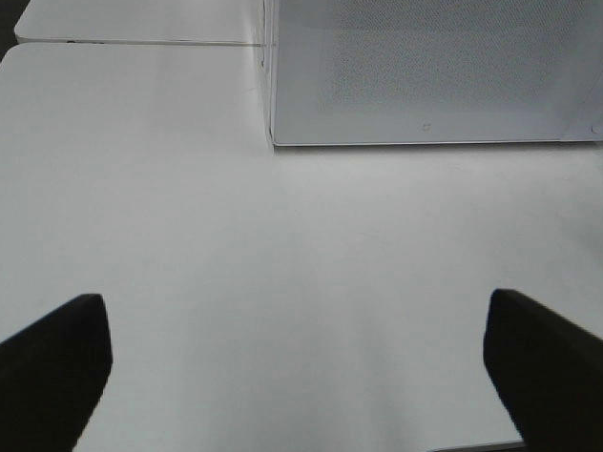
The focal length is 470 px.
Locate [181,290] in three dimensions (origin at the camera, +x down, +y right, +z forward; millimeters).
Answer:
(55, -103, 409)

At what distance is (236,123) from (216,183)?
0.333 ft

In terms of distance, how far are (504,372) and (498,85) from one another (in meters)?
0.442

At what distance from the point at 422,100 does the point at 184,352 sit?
1.104ft

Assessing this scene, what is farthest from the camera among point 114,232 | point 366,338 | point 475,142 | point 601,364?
point 475,142

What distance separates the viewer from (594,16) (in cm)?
44.3

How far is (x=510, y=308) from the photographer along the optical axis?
110 millimetres

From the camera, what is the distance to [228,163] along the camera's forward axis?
513 millimetres

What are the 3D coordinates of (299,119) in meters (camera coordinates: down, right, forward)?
(-0.111, -0.002, 0.485)

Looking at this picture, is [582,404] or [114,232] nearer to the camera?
[582,404]

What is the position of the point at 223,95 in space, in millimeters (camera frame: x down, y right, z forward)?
(-165, -98, 590)

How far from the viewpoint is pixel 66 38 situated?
651 millimetres

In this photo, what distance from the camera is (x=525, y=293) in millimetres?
430

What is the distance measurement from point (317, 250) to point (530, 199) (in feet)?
0.796

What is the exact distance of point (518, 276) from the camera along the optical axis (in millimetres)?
441

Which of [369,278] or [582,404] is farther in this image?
[369,278]

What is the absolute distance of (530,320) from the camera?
103mm

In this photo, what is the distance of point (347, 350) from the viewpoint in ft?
1.261

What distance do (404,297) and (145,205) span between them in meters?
0.263

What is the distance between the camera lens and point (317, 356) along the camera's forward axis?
380 millimetres

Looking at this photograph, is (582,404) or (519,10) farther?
(519,10)

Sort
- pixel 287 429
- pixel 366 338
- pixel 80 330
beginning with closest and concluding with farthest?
1. pixel 80 330
2. pixel 287 429
3. pixel 366 338

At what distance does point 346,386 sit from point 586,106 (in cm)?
41.2
